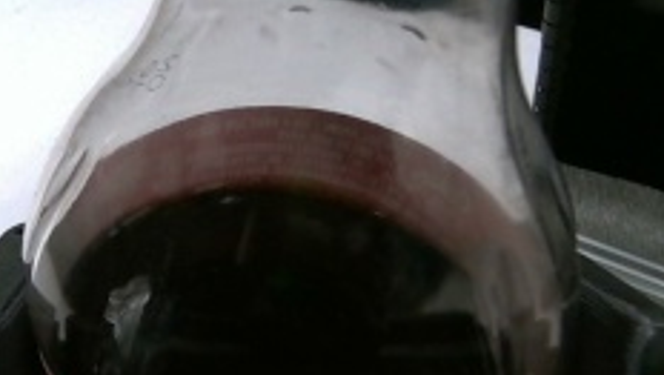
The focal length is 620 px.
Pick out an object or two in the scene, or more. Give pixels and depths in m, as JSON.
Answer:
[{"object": "cola bottle", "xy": [293, 236], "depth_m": 0.065}]

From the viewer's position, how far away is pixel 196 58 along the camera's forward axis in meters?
0.065

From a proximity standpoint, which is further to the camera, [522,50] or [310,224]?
[522,50]

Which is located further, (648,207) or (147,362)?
(648,207)

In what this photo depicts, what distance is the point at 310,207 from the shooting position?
0.212ft

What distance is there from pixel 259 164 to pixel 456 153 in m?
0.020

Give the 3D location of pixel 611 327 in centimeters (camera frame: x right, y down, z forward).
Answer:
(3.5, 1.8, 8.5)

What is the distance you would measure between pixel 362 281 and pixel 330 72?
0.070 feet

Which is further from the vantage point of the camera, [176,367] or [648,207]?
[648,207]

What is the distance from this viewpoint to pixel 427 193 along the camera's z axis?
67 mm

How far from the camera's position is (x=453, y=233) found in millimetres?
68

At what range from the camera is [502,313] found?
7.2 centimetres

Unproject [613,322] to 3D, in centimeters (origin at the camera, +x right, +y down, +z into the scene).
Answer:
(3.5, 1.7, 8.4)

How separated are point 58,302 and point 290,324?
30 mm

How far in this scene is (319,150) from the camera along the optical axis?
0.211ft

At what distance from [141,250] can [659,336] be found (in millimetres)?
64

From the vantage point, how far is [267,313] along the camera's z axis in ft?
0.211

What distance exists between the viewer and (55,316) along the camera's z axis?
0.234ft
